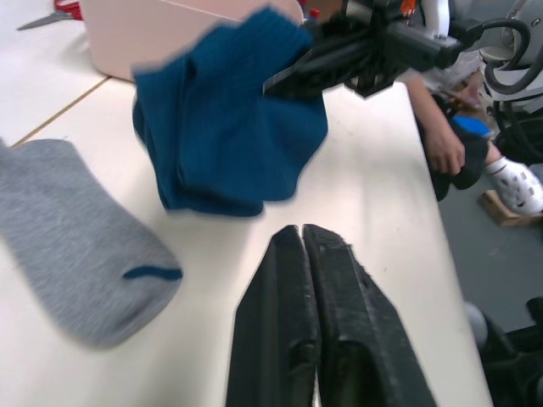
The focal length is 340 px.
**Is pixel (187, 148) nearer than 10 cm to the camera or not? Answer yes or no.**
no

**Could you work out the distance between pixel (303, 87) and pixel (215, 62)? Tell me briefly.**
That's roughly 5.4 cm.

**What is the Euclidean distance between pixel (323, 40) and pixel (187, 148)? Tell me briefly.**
The distance is about 10.4 cm.

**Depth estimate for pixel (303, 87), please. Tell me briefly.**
Roughly 18.0 cm.

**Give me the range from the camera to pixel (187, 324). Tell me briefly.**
About 21.4 cm.

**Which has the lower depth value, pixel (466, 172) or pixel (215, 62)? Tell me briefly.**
pixel (215, 62)

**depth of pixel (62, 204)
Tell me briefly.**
The camera is 24.9 cm from pixel (62, 204).

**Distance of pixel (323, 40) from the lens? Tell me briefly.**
Roughly 19.2 cm from the viewpoint.

